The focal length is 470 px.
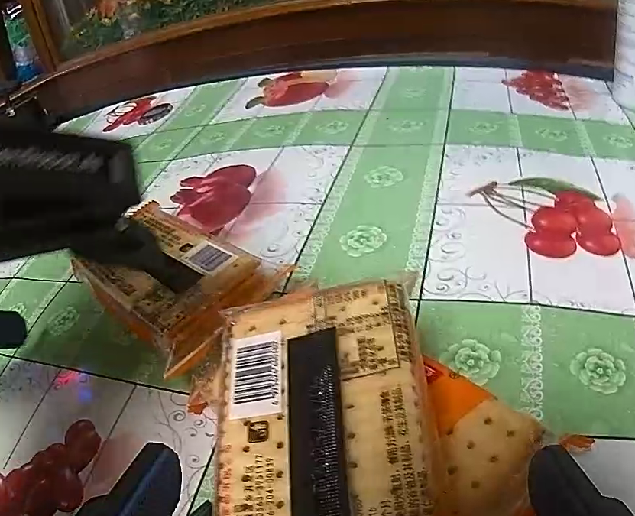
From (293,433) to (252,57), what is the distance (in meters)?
1.141

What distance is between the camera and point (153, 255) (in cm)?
19.4

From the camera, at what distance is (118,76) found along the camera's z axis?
1190 mm

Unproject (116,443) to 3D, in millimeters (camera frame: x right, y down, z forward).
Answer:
(-78, 68, 158)

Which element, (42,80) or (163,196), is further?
(42,80)

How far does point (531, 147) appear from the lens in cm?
26.8

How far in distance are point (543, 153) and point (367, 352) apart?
0.209m

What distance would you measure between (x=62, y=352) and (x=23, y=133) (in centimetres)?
12.5

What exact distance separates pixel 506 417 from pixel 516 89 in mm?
312

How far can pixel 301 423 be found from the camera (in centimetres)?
11.0

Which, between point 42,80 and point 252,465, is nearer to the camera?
point 252,465

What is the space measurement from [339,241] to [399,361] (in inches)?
4.63

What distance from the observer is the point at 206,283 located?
0.621 ft

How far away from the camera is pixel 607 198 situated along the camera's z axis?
8.62 inches

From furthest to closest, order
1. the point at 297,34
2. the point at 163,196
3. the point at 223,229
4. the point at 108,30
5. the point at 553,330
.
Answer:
1. the point at 108,30
2. the point at 297,34
3. the point at 163,196
4. the point at 223,229
5. the point at 553,330

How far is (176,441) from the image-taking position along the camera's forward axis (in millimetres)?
156

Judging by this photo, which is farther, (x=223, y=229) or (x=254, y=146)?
(x=254, y=146)

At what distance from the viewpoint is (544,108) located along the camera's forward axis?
31.2 cm

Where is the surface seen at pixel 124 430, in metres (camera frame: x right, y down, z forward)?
(-0.076, 0.064, 0.163)

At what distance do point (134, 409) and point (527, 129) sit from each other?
0.933ft

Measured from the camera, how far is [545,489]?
0.084 metres

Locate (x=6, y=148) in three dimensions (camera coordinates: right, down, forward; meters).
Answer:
(-0.089, -0.034, 0.111)

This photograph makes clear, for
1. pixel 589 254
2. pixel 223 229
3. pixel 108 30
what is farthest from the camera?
pixel 108 30
